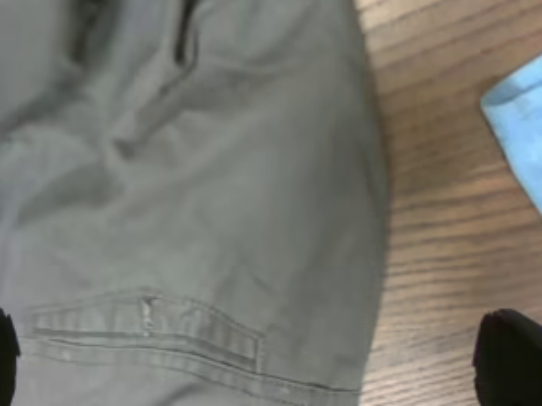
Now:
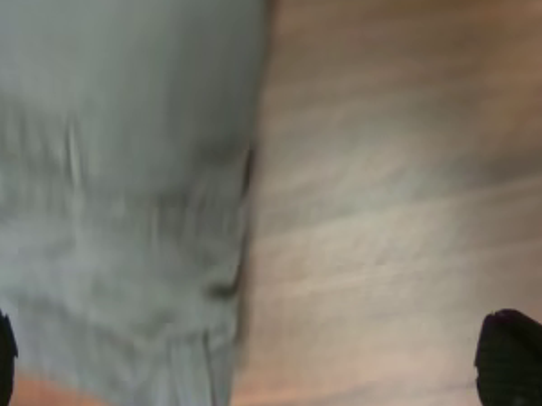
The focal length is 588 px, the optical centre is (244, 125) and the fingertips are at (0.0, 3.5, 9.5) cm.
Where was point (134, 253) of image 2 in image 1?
out of view
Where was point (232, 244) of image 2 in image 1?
out of view
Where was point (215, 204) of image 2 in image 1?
[346, 393]
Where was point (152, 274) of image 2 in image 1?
out of view
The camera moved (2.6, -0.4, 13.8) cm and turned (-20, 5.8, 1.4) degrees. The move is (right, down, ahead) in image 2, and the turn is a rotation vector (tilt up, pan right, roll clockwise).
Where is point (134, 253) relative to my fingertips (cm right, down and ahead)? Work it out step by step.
Same point in image 1: out of view, so can't triangulate
Estimated depth ≈ 20.9 cm
Right of the camera = (x - centre x) · depth / focal length = (134 - 244) · 20.9 / 588 = -3.9 cm
Down from the camera = (y - centre y) · depth / focal length = (253 - 125) · 20.9 / 588 = 4.5 cm
Offset = (right, down, depth) - fingertips = (-3.9, 4.5, 20.9) - (0.0, 3.5, 9.5) = (-3.9, 1.0, 11.4) cm
Between the fingers? no
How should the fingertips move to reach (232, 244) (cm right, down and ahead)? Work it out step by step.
Same point in image 1: out of view, so can't triangulate
Estimated depth ≈ 19.8 cm
Right of the camera = (x - centre x) · depth / focal length = (232 - 244) · 19.8 / 588 = -0.4 cm
Down from the camera = (y - centre y) · depth / focal length = (244 - 125) · 19.8 / 588 = 4.0 cm
Offset = (right, down, depth) - fingertips = (-0.4, 4.0, 19.8) - (0.0, 3.5, 9.5) = (-0.4, 0.5, 10.3) cm
Between the fingers? no
